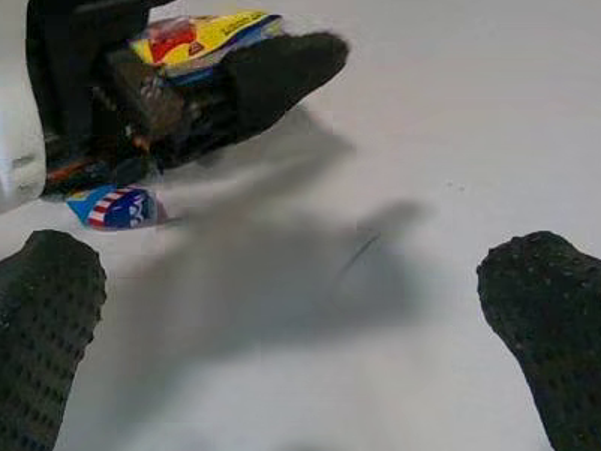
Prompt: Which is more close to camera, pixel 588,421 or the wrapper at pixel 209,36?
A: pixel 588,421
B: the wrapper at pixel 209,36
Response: A: pixel 588,421

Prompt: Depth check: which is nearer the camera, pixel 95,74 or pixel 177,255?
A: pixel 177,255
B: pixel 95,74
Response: B: pixel 95,74

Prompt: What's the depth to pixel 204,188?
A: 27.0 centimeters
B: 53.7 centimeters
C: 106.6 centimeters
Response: A: 27.0 centimeters

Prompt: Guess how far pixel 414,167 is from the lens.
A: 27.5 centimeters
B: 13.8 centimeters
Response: A: 27.5 centimeters

